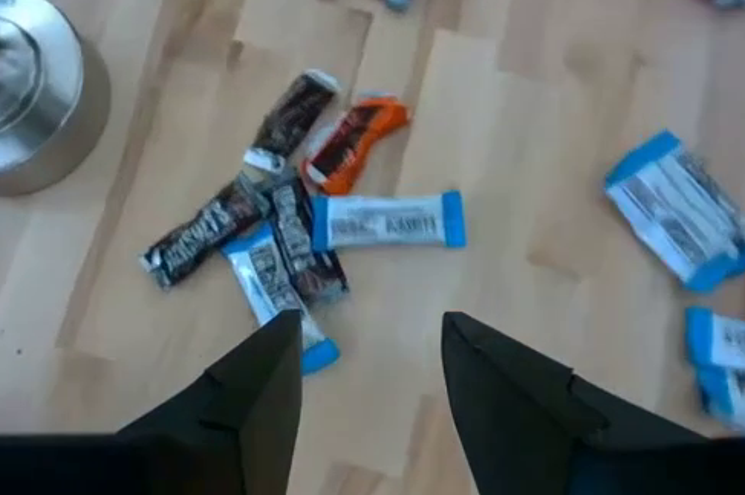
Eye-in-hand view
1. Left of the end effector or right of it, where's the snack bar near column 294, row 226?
left
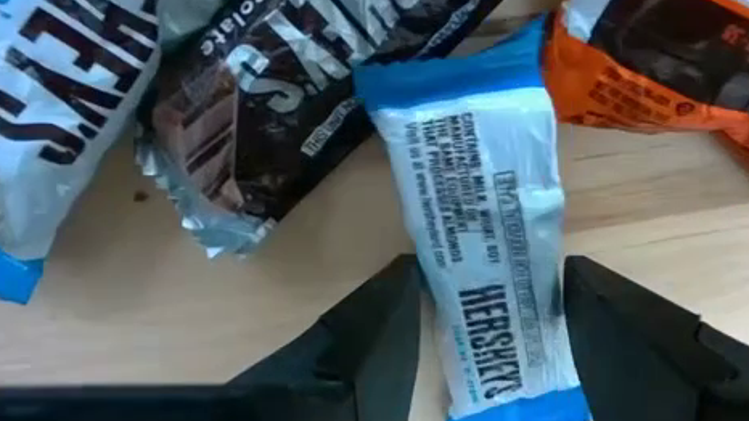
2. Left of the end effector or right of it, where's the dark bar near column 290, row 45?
left
